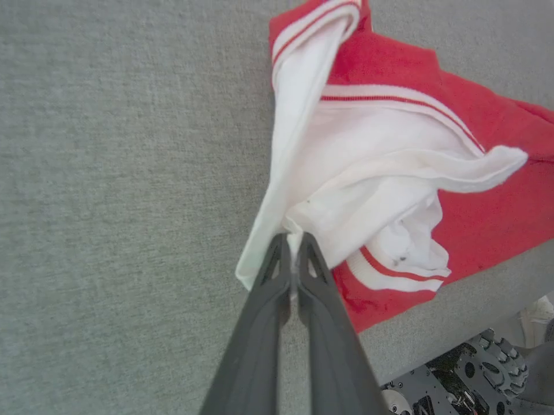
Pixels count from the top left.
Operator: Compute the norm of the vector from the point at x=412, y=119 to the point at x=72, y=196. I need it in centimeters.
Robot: 15
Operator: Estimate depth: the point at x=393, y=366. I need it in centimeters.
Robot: 18
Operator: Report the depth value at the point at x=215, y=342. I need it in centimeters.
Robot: 13
